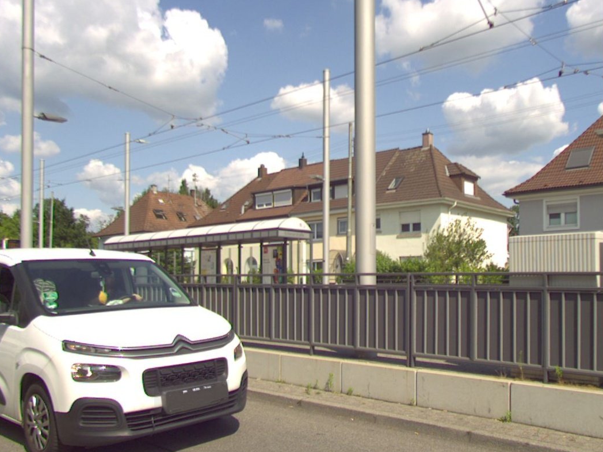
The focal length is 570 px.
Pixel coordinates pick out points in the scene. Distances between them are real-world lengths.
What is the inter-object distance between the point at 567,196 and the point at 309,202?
19550mm

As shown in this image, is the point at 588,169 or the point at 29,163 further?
the point at 588,169

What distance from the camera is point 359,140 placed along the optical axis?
6693 mm

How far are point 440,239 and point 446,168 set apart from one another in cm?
1008

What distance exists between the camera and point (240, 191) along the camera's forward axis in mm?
53636

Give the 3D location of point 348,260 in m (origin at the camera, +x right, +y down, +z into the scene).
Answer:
(2.83, 1.97, 33.90)

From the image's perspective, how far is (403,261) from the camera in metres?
36.8

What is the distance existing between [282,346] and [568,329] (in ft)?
12.9

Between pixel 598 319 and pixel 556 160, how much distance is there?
3051 cm

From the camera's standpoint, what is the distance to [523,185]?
31.8m

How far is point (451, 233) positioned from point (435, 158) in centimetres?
886

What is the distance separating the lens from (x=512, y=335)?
5.12 metres

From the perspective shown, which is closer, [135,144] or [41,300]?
[41,300]

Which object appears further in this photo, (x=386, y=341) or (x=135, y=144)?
(x=135, y=144)

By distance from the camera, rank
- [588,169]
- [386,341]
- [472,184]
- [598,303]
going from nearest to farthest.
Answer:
[598,303] → [386,341] → [588,169] → [472,184]

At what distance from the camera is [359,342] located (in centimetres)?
633

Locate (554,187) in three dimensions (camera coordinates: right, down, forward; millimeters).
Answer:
(13347, -1989, 29855)

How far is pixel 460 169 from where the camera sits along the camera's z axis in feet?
127

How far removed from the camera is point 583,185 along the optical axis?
2869 cm

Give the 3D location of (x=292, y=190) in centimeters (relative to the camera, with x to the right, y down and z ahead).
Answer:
(-69, -271, 4519)

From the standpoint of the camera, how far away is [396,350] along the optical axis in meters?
5.92

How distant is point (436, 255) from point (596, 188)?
8723 mm

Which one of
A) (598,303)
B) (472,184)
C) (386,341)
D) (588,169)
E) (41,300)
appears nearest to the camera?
(598,303)
